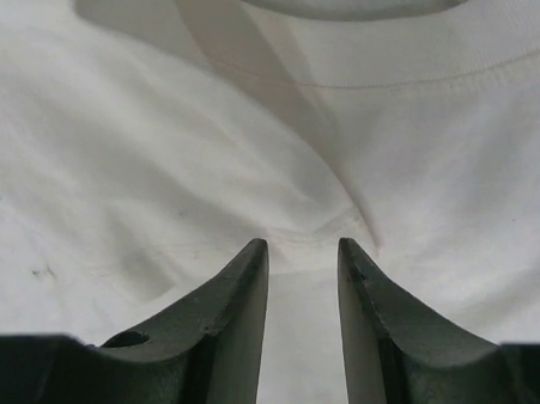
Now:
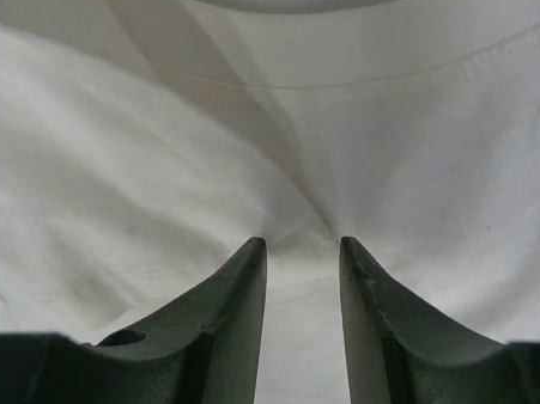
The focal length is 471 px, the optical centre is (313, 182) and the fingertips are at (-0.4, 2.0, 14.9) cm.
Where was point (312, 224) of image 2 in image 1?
[349, 213]
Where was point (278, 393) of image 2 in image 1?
[304, 371]
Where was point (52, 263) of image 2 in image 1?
[108, 241]
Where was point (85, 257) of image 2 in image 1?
[137, 237]
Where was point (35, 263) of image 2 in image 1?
[93, 240]
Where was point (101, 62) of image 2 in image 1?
[175, 60]
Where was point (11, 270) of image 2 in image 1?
[70, 246]
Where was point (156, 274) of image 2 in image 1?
[201, 254]
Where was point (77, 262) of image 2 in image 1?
[130, 241]
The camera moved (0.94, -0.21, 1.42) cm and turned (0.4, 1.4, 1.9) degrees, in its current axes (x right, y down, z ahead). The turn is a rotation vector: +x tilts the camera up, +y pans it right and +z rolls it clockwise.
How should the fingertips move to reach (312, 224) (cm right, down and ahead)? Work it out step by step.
Match in image 1: (349, 213)
Lens distortion: small
Without the rotation = (349, 213) rotated by (-0.4, -1.4, -1.9) degrees = (339, 215)
Parallax in x = 339 - 312 = 27 px
Pixels from centre = 339 - 313 = 26 px
Depth = (focal length * move right - pixels from centre * move ahead) / parallax = (471 * 0.94 - 26 * 1.42) / 27 = (442.74 - 36.92) / 27 = 405.82 / 27 = 15.0 cm
Right of the camera = (x - centre x) * depth / focal length = (312 - 313) * 15.0 / 471 = 0.0 cm
Down from the camera = (y - centre y) * depth / focal length = (224 - 182) * 15.0 / 471 = 1.3 cm
From the fingertips = (right, down, depth) - fingertips = (0.0, 1.3, 15.0) - (-0.4, 2.0, 14.9) = (0.4, -0.7, 0.1) cm
Between the fingers? maybe
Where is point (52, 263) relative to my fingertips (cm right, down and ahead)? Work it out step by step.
Match in image 1: (108, 241)
Lens distortion: small
Without the rotation = (108, 241) rotated by (-0.4, -1.4, -1.9) degrees = (96, 252)
Parallax in x = 96 - 52 = 44 px
Pixels from centre = 96 - 313 = -217 px
Depth = (focal length * move right - pixels from centre * move ahead) / parallax = (471 * 0.94 - (-217) * 1.42) / 44 = (442.74 - (-308.14)) / 44 = 750.88 / 44 = 17.1 cm
Right of the camera = (x - centre x) * depth / focal length = (52 - 313) * 17.1 / 471 = -9.5 cm
Down from the camera = (y - centre y) * depth / focal length = (263 - 182) * 17.1 / 471 = 2.9 cm
From the fingertips = (right, down, depth) - fingertips = (-9.5, 2.9, 17.1) - (-0.4, 2.0, 14.9) = (-9.1, 0.9, 2.2) cm
Between the fingers? no
